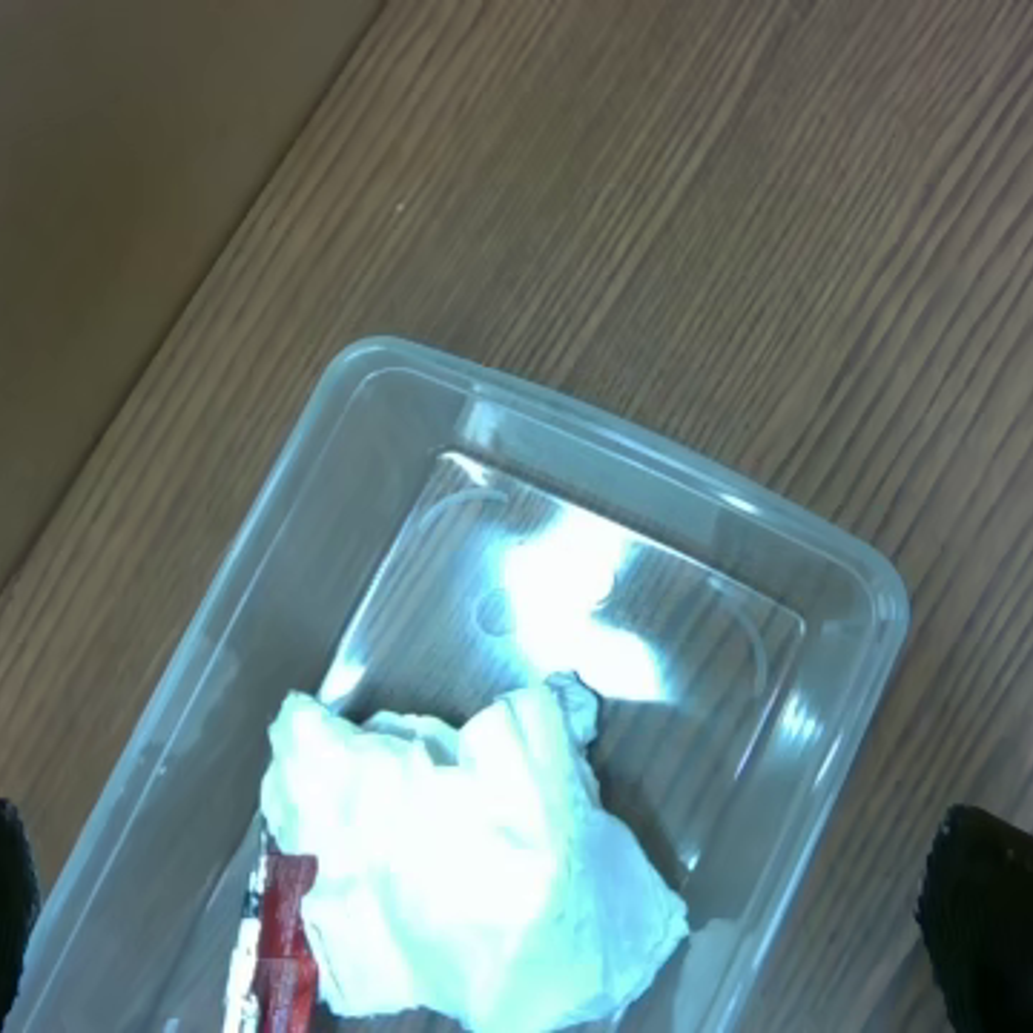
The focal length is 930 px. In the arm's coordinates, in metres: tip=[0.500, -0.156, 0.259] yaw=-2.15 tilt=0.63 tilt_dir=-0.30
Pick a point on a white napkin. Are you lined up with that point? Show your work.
White napkin: at (492, 905)
Spot straight below the gripper: (614, 728)
Offset right in the picture ≈ -0.040 m
Offset up in the picture ≈ -0.057 m
Picture right, in the arm's axes = (cos(yaw), sin(yaw)) = (cos(-2.15), sin(-2.15)) = (-0.547, -0.837)
Picture up, in the arm's axes = (-sin(yaw), cos(yaw)) = (0.837, -0.547)
Move = offset right · picture right + offset up · picture up = -0.040 · (-0.547, -0.837) + (-0.057) · (0.837, -0.547) = (-0.026, 0.065) m
Target = tip + move = (0.500, -0.156) + (-0.026, 0.065) = (0.474, -0.091) m
Length of the move = √((-0.026)² + 0.065²) = 0.070 m
Lined up (within 0.02 m)? 0.070 ≥ 0.02, so no
